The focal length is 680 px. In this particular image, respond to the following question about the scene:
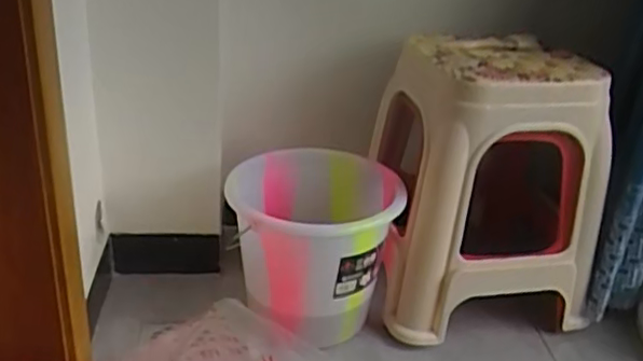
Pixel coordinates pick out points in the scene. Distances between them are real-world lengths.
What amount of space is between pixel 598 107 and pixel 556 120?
68 mm

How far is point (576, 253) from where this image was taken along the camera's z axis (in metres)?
1.165

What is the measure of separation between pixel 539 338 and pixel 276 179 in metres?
0.549

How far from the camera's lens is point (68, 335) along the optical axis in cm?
98.2

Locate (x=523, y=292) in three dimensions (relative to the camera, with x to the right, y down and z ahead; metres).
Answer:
(0.355, 0.197, 1.191)

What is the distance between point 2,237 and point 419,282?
25.71 inches

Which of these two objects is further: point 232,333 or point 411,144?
point 411,144

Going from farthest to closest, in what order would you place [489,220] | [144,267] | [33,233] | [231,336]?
[489,220] > [144,267] > [231,336] > [33,233]

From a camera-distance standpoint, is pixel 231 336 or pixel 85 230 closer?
pixel 231 336

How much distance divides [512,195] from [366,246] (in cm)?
47.3

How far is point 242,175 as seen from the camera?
1.132 m

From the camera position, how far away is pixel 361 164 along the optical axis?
1.200 meters

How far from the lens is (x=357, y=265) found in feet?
3.542

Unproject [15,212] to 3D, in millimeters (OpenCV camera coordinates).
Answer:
(-399, 42, 877)

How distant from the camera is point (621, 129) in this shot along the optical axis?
1111 mm

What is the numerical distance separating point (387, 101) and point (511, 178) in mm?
298

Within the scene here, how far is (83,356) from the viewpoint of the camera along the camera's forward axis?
100.4 centimetres

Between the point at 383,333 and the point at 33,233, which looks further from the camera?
the point at 383,333

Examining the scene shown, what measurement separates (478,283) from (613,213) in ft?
0.850

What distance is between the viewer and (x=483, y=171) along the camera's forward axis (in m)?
1.339

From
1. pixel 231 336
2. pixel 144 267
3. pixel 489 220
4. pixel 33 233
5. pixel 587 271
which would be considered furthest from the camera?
pixel 489 220

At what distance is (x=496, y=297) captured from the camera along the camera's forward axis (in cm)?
120.4

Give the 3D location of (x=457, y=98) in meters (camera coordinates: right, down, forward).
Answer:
(0.208, -0.125, 1.036)
